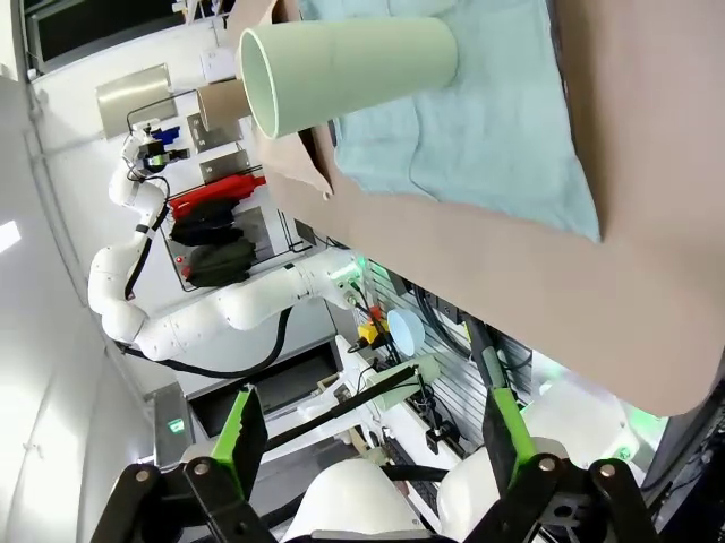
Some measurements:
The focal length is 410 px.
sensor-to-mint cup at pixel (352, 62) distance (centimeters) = 25.4
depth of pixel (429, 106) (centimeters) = 35.7
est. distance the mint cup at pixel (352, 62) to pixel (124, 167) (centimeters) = 99.4
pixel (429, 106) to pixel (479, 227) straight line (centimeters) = 12.4
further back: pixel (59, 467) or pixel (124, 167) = pixel (59, 467)
